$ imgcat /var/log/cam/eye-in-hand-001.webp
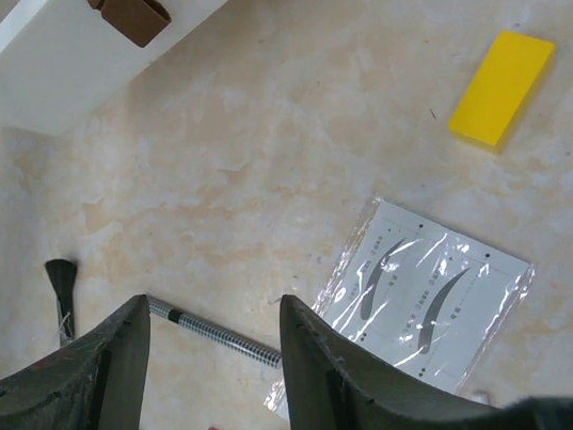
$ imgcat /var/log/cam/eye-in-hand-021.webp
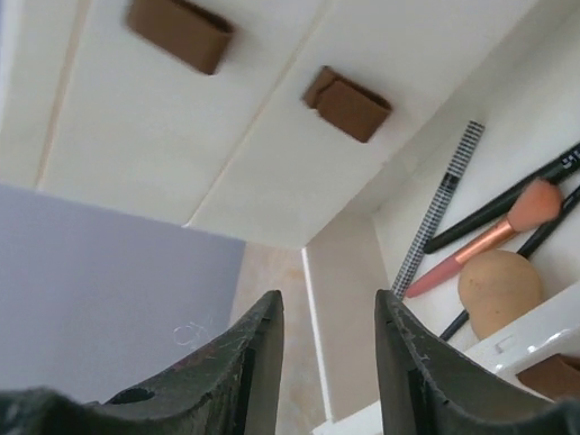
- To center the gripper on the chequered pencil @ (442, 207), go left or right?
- Right.
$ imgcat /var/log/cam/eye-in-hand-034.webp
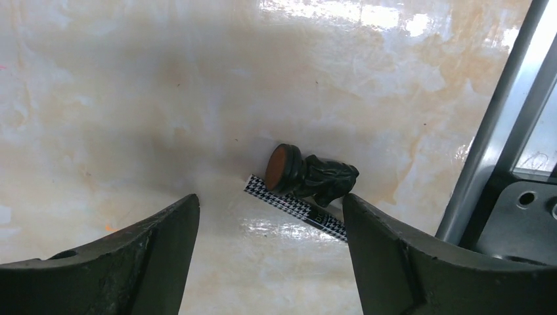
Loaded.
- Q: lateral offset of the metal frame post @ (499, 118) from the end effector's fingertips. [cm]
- Right 10.9 cm.
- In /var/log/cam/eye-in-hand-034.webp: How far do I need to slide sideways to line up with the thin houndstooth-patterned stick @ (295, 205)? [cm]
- Right 1.3 cm.
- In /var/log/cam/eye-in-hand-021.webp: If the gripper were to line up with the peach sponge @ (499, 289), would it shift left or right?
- Right.
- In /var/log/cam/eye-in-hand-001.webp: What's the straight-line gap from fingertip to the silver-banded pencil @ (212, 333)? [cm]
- 18.2 cm.
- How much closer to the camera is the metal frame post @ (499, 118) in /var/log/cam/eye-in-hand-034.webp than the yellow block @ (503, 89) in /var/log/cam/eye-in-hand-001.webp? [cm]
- 7.9 cm.
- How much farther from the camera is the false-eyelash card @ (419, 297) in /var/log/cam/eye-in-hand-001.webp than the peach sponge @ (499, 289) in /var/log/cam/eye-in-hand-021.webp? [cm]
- 3.8 cm.
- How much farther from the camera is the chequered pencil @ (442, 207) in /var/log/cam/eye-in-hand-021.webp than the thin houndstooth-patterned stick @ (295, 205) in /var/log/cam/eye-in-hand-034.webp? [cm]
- 16.1 cm.
